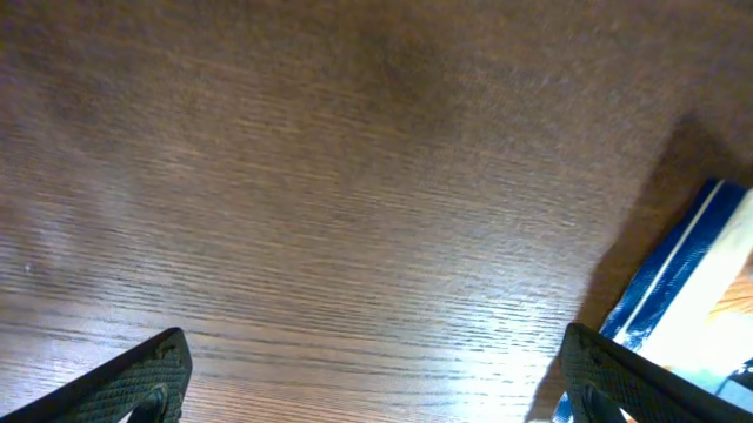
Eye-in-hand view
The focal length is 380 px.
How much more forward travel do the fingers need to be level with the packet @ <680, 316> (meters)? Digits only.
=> 0.05
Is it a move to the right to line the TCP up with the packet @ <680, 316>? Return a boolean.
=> true
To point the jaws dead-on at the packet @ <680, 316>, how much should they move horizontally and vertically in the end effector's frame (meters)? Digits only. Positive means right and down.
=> 0.12, 0.03
